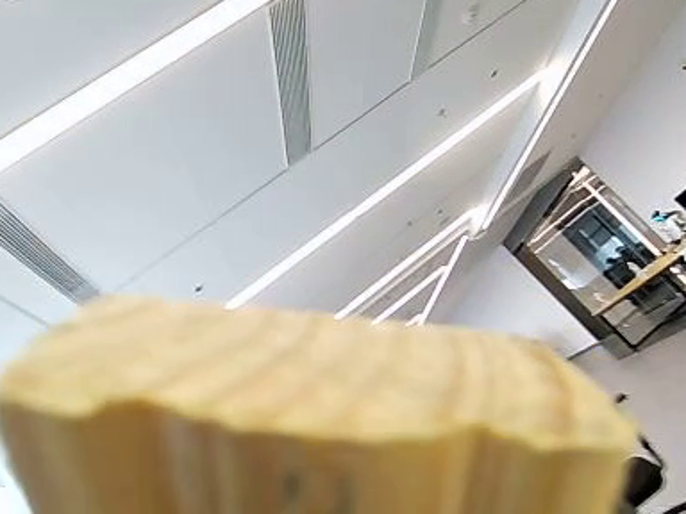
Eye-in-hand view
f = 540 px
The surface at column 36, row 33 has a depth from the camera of 168.4 cm.
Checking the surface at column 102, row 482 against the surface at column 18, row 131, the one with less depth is the surface at column 102, row 482.
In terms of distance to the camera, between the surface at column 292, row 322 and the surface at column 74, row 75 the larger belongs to the surface at column 74, row 75.
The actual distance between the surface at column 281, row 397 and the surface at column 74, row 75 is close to 204.6 cm.
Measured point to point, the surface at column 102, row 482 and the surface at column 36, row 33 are 194.8 cm apart.
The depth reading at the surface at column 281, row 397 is 5.0 cm.
